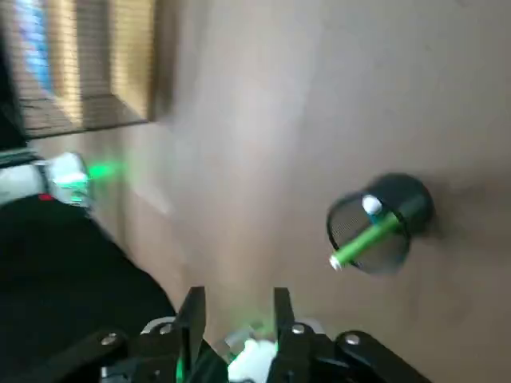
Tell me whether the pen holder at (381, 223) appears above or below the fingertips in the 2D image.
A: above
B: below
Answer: A
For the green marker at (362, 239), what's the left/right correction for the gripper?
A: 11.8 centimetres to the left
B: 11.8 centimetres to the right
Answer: B
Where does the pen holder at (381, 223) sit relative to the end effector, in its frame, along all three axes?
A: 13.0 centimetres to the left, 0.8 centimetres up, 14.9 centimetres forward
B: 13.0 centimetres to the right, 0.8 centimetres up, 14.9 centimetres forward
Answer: B
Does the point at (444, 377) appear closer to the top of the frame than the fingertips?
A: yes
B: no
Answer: B
